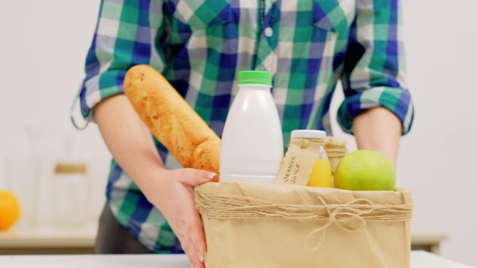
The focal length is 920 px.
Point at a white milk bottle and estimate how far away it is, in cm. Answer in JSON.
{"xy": [252, 132], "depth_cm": 115.9}
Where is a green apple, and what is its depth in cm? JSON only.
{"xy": [365, 172], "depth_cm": 114.1}
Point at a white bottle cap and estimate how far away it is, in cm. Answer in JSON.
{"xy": [308, 134], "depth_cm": 117.6}
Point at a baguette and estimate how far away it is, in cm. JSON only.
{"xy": [171, 119], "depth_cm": 129.9}
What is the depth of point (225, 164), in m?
1.168
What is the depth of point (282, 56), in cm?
160.4
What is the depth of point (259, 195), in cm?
111.3
